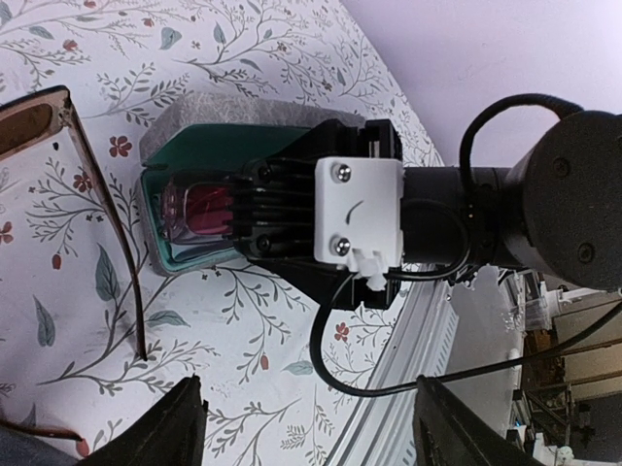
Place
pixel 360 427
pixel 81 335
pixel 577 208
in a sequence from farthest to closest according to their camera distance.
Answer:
1. pixel 360 427
2. pixel 81 335
3. pixel 577 208

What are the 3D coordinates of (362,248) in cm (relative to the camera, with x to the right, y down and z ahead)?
(1.9, 0.7, 11.6)

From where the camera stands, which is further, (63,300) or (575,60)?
(575,60)

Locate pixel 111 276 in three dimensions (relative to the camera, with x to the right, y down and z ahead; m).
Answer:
(-0.111, 0.027, 0.163)

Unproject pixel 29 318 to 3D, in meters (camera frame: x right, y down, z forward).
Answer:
(-0.141, 0.046, 0.123)

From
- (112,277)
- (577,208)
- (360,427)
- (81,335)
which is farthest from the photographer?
(360,427)

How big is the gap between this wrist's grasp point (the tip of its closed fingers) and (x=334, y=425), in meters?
0.184

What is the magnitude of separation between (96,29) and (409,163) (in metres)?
0.445

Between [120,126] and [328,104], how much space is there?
25.2 centimetres

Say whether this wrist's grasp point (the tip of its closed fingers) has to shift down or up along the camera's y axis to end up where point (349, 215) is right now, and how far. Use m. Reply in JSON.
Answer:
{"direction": "up", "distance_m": 0.056}

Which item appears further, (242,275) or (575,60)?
(575,60)

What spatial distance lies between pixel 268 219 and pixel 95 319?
0.121 m

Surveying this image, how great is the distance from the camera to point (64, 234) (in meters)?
0.149

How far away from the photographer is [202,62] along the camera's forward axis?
0.836ft

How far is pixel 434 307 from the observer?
1.344 feet

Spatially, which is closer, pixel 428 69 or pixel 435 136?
pixel 428 69

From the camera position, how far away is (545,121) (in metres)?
0.522

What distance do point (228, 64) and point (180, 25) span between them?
0.061 metres

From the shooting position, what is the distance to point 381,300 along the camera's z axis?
0.167m

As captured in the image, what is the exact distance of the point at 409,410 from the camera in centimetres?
31.3

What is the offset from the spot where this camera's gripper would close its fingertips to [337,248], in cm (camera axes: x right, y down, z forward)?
(1.0, -4.5, 1.9)

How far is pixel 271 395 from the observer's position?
0.210 m

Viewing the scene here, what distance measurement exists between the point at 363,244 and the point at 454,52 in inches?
23.49

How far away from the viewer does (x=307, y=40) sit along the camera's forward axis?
39.3 cm

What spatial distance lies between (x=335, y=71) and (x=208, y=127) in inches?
13.09

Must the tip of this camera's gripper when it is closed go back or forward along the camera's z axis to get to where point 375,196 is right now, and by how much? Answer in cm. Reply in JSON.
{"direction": "forward", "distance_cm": 2.4}

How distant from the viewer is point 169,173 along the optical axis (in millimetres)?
181
